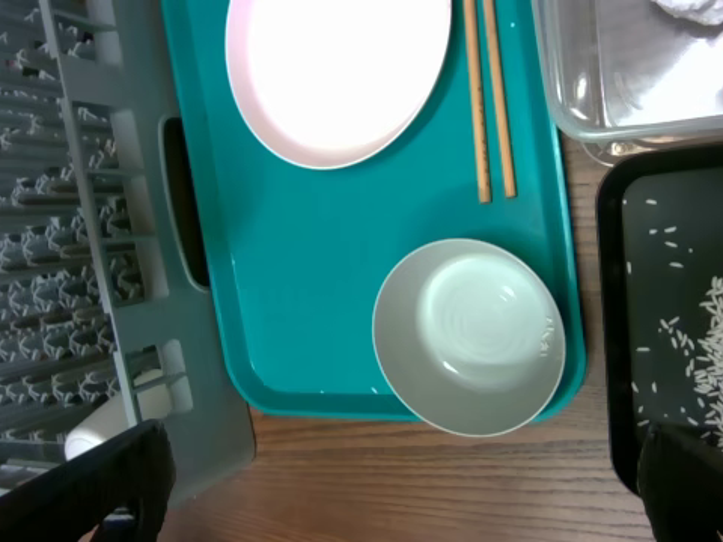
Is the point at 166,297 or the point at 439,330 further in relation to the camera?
the point at 166,297

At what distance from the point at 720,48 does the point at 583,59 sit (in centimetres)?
6.7

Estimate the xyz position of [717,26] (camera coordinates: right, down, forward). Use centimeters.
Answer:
(18.3, -12.6, 23.3)

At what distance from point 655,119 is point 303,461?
1.227 feet

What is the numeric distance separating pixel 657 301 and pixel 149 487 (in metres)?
0.273

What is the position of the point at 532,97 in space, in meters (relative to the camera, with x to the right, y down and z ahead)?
(0.104, -0.106, 0.288)

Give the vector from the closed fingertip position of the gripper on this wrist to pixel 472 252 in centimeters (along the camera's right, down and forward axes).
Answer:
(6.2, -4.6, 20.7)

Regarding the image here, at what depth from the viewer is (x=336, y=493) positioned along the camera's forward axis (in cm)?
41.9

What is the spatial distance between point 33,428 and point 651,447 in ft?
1.838

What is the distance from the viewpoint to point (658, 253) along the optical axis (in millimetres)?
263

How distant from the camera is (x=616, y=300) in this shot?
27.6cm

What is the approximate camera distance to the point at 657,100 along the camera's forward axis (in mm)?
251

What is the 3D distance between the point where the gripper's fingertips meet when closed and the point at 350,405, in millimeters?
297

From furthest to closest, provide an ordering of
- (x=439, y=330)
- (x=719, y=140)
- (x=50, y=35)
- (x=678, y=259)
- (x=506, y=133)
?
(x=50, y=35), (x=439, y=330), (x=506, y=133), (x=678, y=259), (x=719, y=140)

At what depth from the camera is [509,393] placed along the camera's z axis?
12.10 inches

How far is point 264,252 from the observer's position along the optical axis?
0.420 meters

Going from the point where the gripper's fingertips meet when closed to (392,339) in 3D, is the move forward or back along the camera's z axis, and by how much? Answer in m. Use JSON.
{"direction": "forward", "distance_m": 0.228}

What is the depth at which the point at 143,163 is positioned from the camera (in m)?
0.409

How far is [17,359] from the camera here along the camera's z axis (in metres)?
0.612

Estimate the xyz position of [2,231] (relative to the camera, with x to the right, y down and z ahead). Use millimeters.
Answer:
(-402, -45, 582)

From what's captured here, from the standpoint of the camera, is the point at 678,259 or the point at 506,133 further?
the point at 506,133

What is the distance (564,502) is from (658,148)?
0.231 m

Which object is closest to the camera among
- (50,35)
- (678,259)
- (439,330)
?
(678,259)

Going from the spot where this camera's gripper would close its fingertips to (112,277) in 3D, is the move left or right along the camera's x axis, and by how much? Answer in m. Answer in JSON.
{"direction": "left", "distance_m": 0.194}

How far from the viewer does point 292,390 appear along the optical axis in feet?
1.392

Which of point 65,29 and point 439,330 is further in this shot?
point 65,29

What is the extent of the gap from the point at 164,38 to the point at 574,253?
38.5 cm
